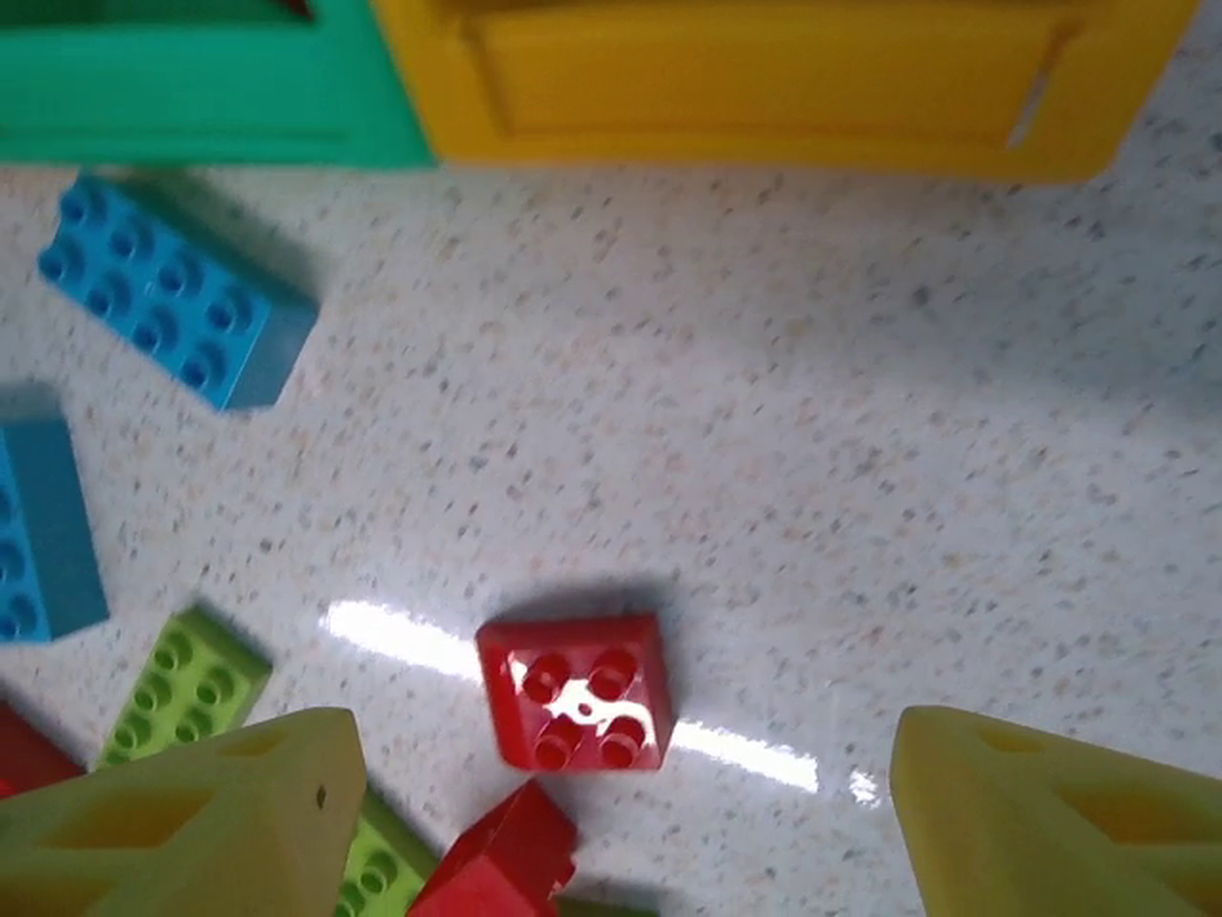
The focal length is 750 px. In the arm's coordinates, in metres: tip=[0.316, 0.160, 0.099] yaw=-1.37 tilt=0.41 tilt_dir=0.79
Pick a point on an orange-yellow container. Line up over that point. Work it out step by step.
Orange-yellow container: at (764, 86)
Going straight down, the gripper lands at: (710, 564)
Error right in the picture ~ 0.013 m
Error up in the picture ~ 0.093 m
Picture right, in the arm's axes = (cos(yaw), sin(yaw)) = (cos(-1.37), sin(-1.37)) = (0.199, -0.980)
Picture up, in the arm's axes = (-sin(yaw), cos(yaw)) = (0.980, 0.199)
Move = error right * picture right + error up * picture up = 0.013 * (0.199, -0.980) + 0.093 * (0.980, 0.199) = (0.094, 0.006) m
Target = tip + move = (0.316, 0.160) + (0.094, 0.006) = (0.410, 0.166) m
Distance to move = sqrt(0.094**2 + 0.006**2) = 0.094 m
Lined up to begin with (within 0.02 m)? 0.094 >= 0.02, so no
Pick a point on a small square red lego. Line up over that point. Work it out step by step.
Small square red lego: at (569, 688)
Going straight down, the gripper lands at: (710, 564)
Error right in the picture ~ -0.031 m
Error up in the picture ~ -0.027 m
Picture right, in the arm's axes = (cos(yaw), sin(yaw)) = (cos(-1.37), sin(-1.37)) = (0.199, -0.980)
Picture up, in the arm's axes = (-sin(yaw), cos(yaw)) = (0.980, 0.199)
Move = error right * picture right + error up * picture up = -0.031 * (0.199, -0.980) + (-0.027) * (0.980, 0.199) = (-0.033, 0.025) m
Target = tip + move = (0.316, 0.160) + (-0.033, 0.025) = (0.283, 0.185) m
Distance to move = sqrt((-0.033)**2 + 0.025**2) = 0.041 m
Lined up to begin with (within 0.02 m)? 0.041 >= 0.02, so no
